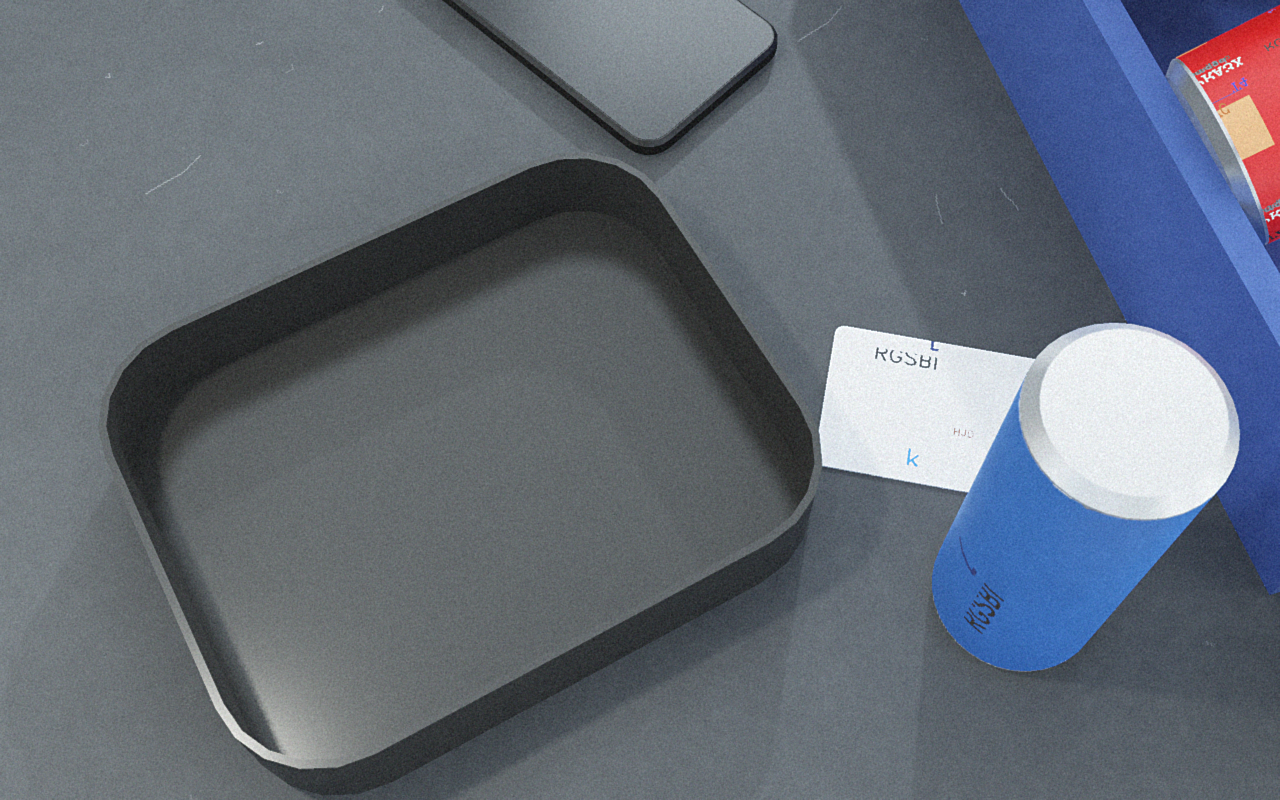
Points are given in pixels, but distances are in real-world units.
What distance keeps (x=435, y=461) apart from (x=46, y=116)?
211mm

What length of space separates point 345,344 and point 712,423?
0.424 feet

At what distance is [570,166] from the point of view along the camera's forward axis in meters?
0.52

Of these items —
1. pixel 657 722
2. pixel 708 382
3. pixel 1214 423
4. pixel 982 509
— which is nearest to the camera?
pixel 1214 423

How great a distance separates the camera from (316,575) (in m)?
0.49

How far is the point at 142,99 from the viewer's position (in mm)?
575

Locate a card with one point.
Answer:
(914, 407)

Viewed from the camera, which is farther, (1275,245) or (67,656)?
(1275,245)

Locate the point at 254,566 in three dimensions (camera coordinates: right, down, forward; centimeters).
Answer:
(-12.4, 5.3, 48.8)

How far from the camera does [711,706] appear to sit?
471mm

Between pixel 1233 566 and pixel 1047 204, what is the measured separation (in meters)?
0.15

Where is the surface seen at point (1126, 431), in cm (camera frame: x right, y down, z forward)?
(11.6, 0.8, 36.4)

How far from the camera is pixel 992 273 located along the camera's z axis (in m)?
0.54

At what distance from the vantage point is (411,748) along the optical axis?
0.44 m

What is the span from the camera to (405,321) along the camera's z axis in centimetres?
52.8

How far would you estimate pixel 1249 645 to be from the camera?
1.572 ft

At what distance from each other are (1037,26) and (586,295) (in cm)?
18.5

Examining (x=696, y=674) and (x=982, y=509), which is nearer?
(x=982, y=509)
